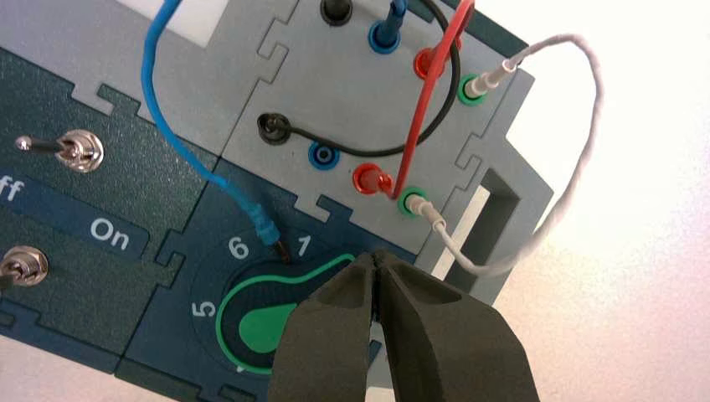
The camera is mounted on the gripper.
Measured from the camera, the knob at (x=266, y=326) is 5 inches away.
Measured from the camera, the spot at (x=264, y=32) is 6 inches away.
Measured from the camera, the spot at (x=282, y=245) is 6 inches away.
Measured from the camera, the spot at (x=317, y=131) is 6 inches away.
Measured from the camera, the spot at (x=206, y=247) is 6 inches away.
